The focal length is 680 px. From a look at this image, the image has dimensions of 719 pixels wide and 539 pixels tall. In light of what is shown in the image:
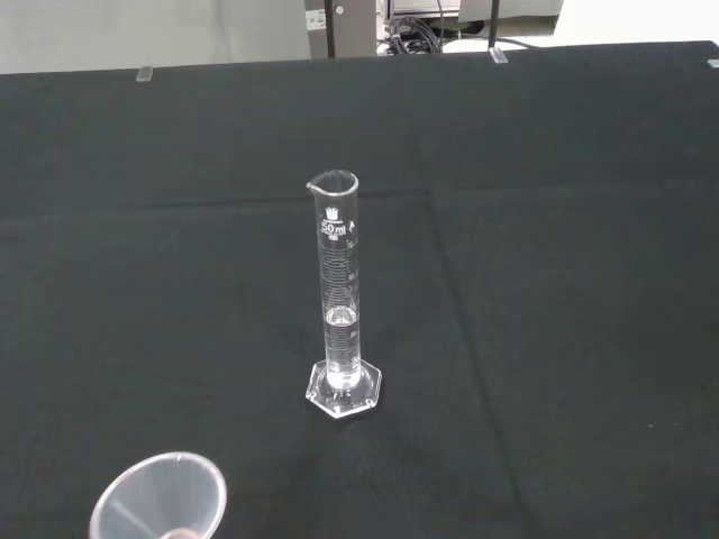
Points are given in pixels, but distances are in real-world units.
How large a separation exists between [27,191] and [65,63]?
1.392m

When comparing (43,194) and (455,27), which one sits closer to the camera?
(43,194)

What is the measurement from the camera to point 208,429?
0.512 metres

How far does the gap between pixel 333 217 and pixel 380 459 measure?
0.187 m

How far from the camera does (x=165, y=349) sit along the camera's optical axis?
0.572 meters

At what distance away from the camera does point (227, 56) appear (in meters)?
2.051

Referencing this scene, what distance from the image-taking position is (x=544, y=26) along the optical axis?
2.159 m

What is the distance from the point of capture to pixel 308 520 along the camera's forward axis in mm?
457

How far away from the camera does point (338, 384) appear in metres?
0.520

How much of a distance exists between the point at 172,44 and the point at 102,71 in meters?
1.114

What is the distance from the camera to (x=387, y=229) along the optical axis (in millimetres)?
689

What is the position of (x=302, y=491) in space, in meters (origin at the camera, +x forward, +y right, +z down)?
(0.473, -0.041, 0.152)

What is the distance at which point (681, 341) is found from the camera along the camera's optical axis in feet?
1.881

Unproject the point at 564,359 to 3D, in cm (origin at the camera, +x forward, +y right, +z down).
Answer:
(56.0, 16.4, 7.3)

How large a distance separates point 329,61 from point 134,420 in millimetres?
626

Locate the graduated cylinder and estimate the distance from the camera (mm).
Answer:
(340, 299), 462 mm

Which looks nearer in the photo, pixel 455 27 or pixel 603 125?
pixel 603 125

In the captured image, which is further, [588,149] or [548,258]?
[588,149]
